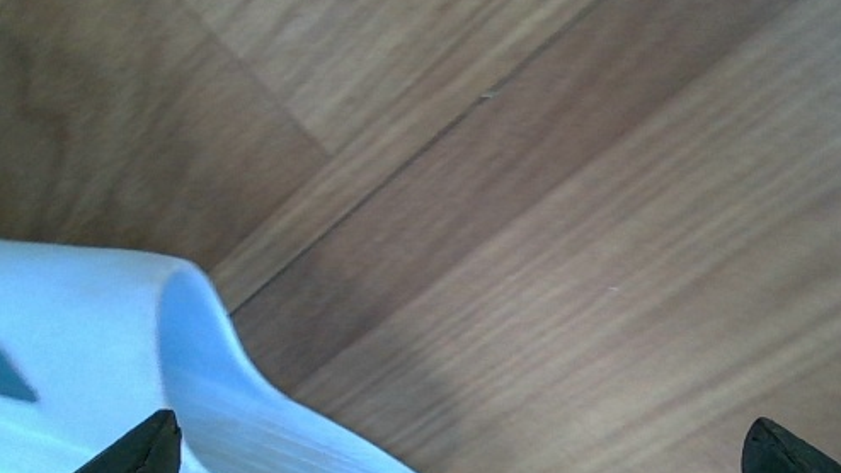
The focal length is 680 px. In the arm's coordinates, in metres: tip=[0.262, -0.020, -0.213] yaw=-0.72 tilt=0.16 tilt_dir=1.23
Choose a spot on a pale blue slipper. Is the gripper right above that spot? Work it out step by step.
Pale blue slipper: pixel (16, 356)
Spot straight below the gripper: (455, 211)
Error right in the picture ≈ -0.109 m
Error up in the picture ≈ -0.024 m
Picture right, in the arm's axes = (cos(yaw), sin(yaw)) = (cos(-0.72), sin(-0.72)) = (0.752, -0.659)
Picture up, in the arm's axes = (-sin(yaw), cos(yaw)) = (0.659, 0.752)
Move = error right × picture right + error up × picture up = -0.109 × (0.752, -0.659) + (-0.024) × (0.659, 0.752) = (-0.098, 0.054) m
Goal = tip + move = (0.262, -0.020) + (-0.098, 0.054) = (0.164, 0.034) m
Length of the move = √((-0.098)² + 0.054²) = 0.112 m
Lined up (within 0.02 m)? 0.112 ≥ 0.02, so no
